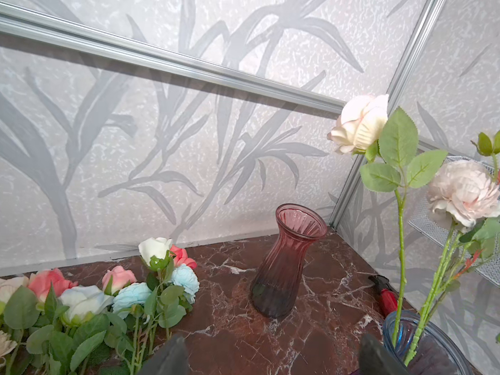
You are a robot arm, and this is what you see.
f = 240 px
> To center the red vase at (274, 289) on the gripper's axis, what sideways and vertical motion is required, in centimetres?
0.9 right / 25.6 down
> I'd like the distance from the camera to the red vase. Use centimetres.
47.5
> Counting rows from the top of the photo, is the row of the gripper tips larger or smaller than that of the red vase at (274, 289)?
larger
